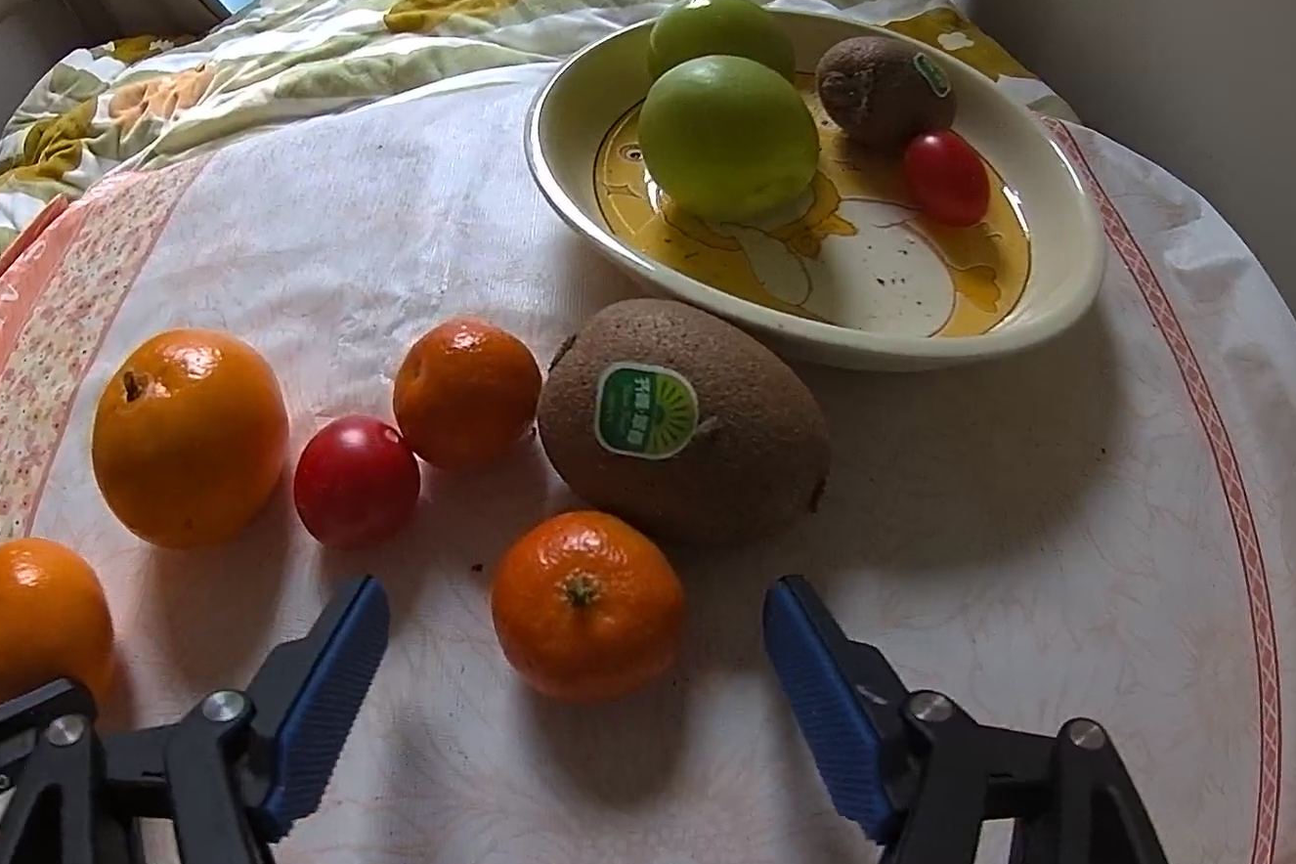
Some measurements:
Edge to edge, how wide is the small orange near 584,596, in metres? 0.036
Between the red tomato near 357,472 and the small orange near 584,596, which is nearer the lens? small orange
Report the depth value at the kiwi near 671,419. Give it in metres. 0.112
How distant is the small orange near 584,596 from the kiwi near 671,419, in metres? 0.037
